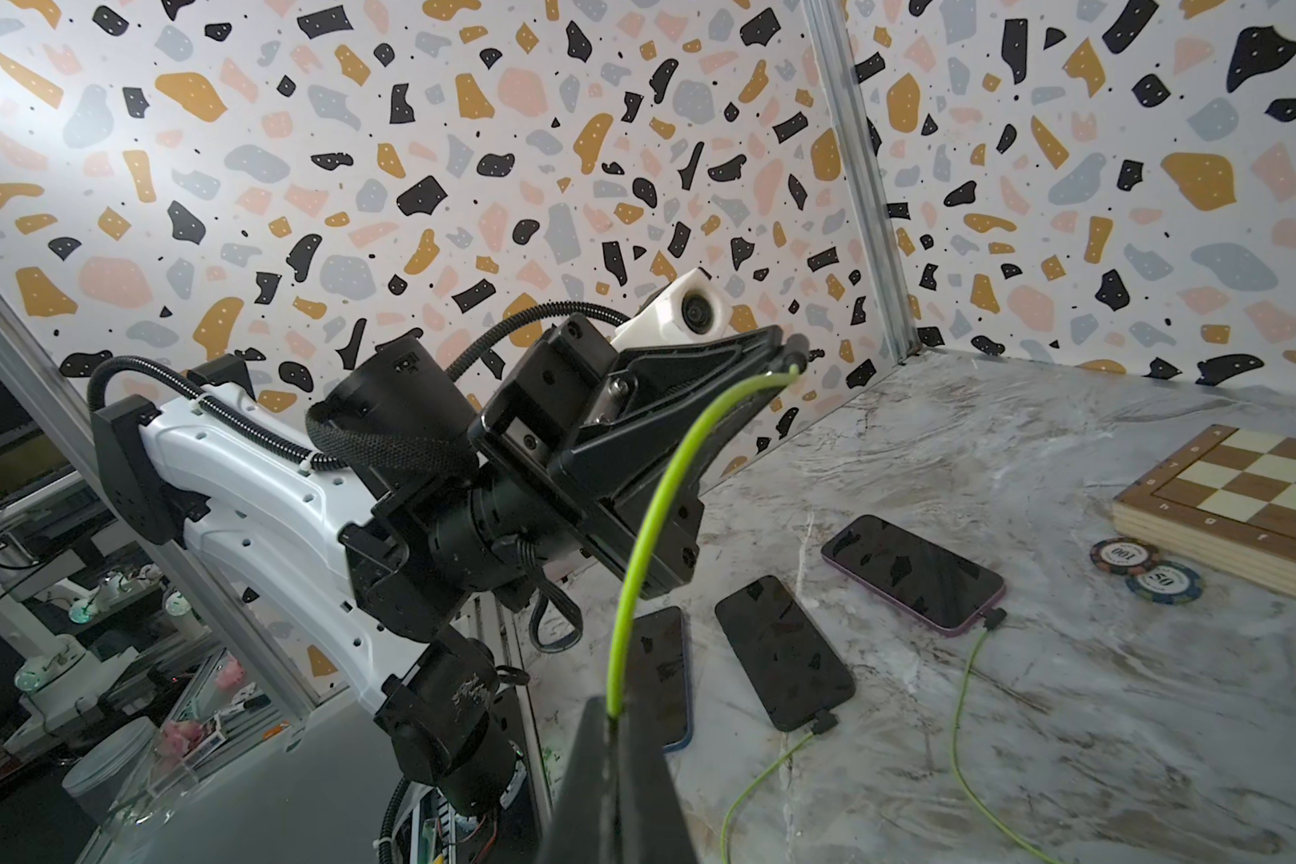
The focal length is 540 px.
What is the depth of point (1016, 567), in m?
0.446
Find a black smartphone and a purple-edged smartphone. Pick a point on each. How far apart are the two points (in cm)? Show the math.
Black smartphone: pixel (801, 678), depth ≈ 43.7 cm
Purple-edged smartphone: pixel (935, 585), depth ≈ 45.6 cm
Offset in the image plane ≈ 13.6 cm
Depth offset = 45.6 − 43.7 = 1.9 cm
Straight-line distance = √(offset in the image plane² + depth offset²) = √(13.6² + 1.9²) = 13.7 cm
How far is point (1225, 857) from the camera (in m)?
0.264
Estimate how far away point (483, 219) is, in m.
0.688
